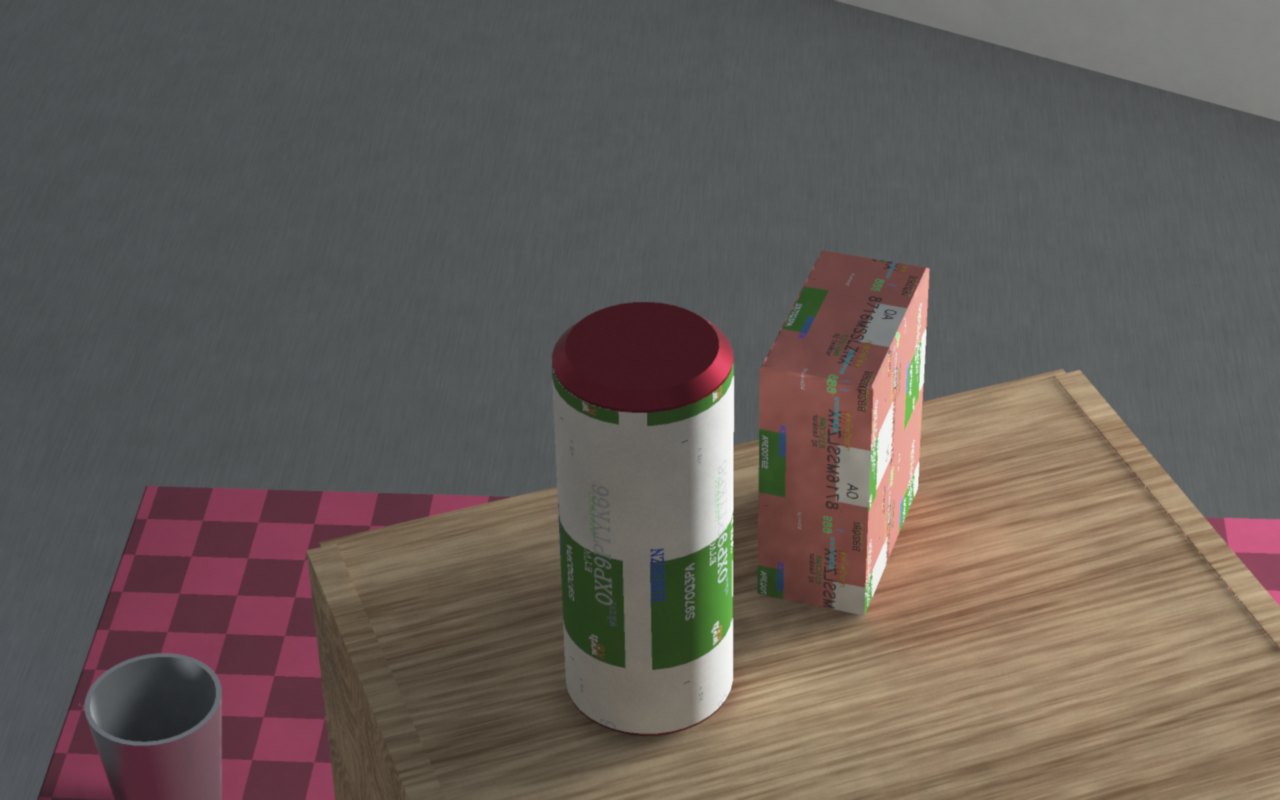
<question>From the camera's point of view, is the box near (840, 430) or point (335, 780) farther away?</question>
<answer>point (335, 780)</answer>
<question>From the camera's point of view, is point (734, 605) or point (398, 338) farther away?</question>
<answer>point (398, 338)</answer>
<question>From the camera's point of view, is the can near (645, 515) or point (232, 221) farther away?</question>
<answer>point (232, 221)</answer>
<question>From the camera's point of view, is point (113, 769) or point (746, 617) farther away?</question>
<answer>point (113, 769)</answer>
